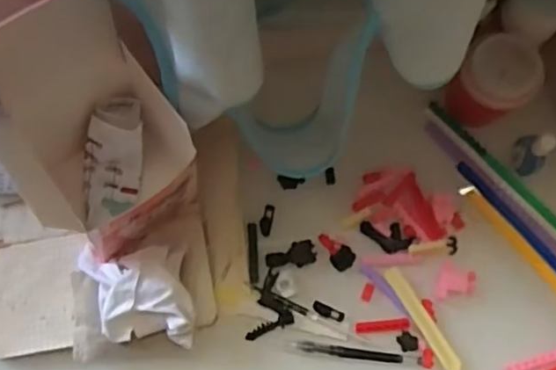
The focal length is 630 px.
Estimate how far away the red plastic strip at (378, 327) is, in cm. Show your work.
Opposite edges: (353, 329), (411, 323)
Actual size parallel to the image plane ≈ 4.4 cm
Size in the image = √((411 − 353)² + (329 − 323)²) = 58 px
Depth = focal length × actual size ÷ size in the image = 630 × 4.4 ÷ 58 = 47.8 cm
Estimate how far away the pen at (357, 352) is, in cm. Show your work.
Opposite edges: (295, 344), (405, 361)
Actual size parallel to the image plane ≈ 8.6 cm
Size in the image = √((405 − 295)² + (361 − 344)²) = 111 px
Depth = focal length × actual size ÷ size in the image = 630 × 8.6 ÷ 111 = 48.8 cm
